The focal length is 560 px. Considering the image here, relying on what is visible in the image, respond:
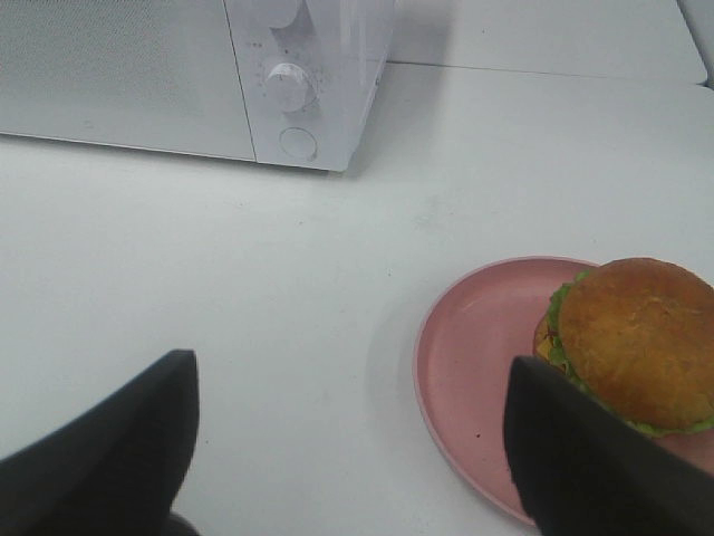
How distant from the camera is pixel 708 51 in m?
0.676

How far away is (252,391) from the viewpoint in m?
0.398

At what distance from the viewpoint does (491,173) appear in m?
0.549

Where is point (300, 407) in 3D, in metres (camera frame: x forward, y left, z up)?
(0.389, 0.040, -0.112)

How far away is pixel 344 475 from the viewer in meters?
0.356

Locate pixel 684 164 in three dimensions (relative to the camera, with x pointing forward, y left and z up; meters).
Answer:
(0.548, -0.318, 0.080)

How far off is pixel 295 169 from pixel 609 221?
0.985ft

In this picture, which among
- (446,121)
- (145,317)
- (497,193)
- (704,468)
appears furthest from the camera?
(446,121)

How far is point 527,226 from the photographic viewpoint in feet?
1.634

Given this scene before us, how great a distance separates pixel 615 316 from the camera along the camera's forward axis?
323 mm

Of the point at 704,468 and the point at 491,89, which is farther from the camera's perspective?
the point at 491,89

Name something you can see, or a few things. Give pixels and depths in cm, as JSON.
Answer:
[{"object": "burger", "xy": [638, 334], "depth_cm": 31.1}, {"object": "pink plate", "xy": [474, 356], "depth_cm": 40.6}]

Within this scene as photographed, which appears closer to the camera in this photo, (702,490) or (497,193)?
(702,490)

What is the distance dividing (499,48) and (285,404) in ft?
1.750

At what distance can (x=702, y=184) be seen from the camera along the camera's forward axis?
0.527 meters

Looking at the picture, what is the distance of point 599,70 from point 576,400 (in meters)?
0.658

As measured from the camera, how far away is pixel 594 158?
559mm

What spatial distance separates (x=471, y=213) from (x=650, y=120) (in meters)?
0.247
